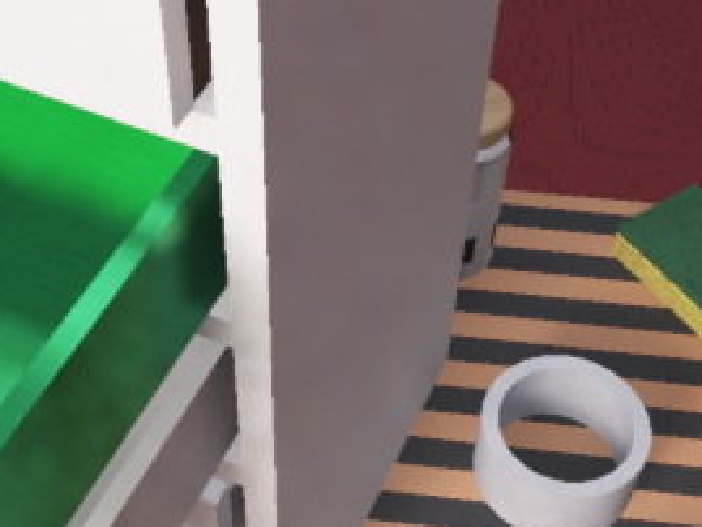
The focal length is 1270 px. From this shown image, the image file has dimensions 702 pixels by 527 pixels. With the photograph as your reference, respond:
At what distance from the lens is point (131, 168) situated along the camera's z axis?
480mm

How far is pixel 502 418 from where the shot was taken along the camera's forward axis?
29.79 inches

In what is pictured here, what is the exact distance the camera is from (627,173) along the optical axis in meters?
2.009

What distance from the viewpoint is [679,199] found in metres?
0.860

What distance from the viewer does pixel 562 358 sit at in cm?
74.7

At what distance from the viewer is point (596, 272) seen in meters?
0.853
